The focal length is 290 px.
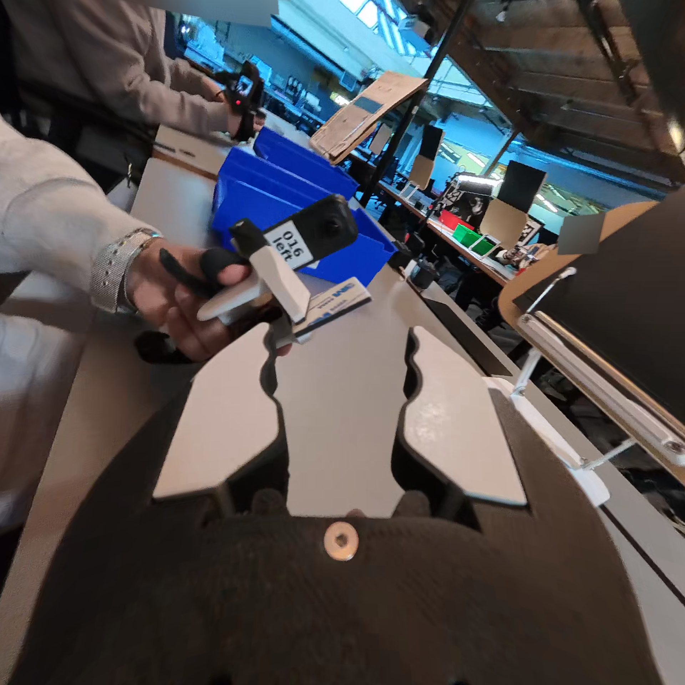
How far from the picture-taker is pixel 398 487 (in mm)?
264

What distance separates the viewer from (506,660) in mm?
39

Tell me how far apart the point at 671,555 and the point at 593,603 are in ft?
1.927

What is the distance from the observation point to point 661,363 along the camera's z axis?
1.009 ft

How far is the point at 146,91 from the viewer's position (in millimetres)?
685

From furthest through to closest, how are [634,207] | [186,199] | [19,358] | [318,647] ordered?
[186,199]
[634,207]
[19,358]
[318,647]

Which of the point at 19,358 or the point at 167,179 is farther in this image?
the point at 167,179

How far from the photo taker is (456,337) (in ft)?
2.055

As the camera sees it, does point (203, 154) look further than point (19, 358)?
Yes

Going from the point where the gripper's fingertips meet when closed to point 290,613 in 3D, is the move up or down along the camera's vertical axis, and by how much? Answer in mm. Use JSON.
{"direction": "down", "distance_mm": 47}

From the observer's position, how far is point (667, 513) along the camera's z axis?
209.9 centimetres

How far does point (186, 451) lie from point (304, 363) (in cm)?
26.0

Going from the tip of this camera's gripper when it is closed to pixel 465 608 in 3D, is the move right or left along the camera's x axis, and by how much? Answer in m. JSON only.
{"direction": "right", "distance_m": 0.019}

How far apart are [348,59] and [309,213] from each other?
6.744 metres

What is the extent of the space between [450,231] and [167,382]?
2.711 metres

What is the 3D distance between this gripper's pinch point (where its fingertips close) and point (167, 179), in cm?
56.6

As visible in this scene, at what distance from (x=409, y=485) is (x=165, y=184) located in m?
0.621

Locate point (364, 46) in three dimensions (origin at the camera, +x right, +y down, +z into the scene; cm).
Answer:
(37.4, -504.2, 489.7)

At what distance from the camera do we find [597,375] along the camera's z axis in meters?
0.326

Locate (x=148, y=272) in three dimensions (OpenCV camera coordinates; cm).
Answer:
(-14.6, -5.3, 21.6)

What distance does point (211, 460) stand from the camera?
68 mm

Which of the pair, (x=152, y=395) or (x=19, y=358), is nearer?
(x=152, y=395)

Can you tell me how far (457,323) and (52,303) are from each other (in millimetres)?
811

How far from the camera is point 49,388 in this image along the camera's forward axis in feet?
0.923

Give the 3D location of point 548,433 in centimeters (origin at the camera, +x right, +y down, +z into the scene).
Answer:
(34.3, 15.2, 47.9)

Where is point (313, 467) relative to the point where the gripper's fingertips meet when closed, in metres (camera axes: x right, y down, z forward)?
(-0.024, 0.111, 0.093)

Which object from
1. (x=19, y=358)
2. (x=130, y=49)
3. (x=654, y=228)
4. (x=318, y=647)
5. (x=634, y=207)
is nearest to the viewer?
(x=318, y=647)
